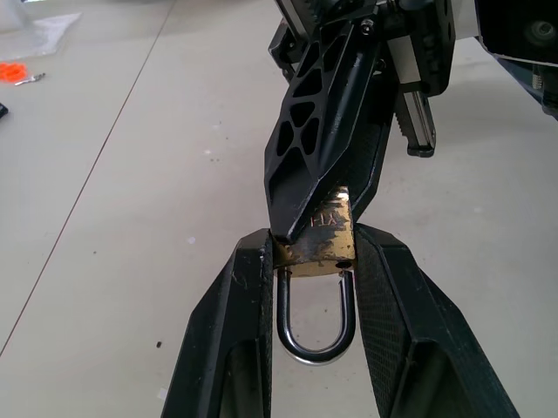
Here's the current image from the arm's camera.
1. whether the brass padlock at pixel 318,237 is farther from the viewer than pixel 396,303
yes
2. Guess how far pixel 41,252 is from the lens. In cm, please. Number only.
23.2
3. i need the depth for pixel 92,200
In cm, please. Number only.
26.0
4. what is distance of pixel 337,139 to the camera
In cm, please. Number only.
9.4
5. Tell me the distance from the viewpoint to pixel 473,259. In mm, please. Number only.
194
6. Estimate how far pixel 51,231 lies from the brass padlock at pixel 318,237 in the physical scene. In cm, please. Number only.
23.1
